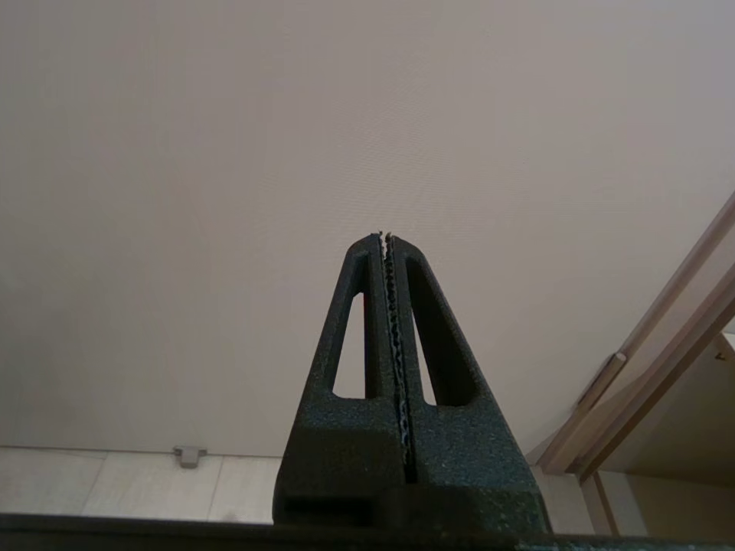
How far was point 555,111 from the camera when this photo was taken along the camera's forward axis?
0.475 metres

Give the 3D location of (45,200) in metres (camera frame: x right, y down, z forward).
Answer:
(-0.345, -0.080, 0.497)

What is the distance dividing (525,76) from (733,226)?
0.976 ft

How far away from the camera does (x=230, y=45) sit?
414 millimetres

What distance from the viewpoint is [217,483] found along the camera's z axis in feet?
2.672

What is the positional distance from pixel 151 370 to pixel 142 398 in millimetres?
75

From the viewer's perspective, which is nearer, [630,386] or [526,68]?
[526,68]

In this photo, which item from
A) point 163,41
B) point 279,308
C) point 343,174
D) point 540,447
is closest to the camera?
point 163,41

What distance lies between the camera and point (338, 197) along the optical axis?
520 millimetres

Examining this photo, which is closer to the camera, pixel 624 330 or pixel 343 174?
pixel 343 174

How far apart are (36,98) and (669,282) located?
725mm

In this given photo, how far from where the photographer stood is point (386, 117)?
46.7 cm

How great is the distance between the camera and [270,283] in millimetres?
593

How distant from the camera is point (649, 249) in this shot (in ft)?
1.946

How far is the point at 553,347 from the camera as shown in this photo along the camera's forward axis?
0.707 metres

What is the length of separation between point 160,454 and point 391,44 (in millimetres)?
764

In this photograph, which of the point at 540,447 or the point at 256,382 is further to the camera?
the point at 540,447

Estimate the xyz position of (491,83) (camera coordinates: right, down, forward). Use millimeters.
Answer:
(111, -174, 453)

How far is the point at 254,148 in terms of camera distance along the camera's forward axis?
47.6 centimetres

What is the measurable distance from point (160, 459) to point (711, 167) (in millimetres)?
888

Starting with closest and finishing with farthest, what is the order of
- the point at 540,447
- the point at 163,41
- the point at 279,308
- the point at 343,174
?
the point at 163,41
the point at 343,174
the point at 279,308
the point at 540,447

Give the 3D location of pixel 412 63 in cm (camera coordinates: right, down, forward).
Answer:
(3.8, -18.7, 43.6)

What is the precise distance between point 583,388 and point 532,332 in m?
0.172
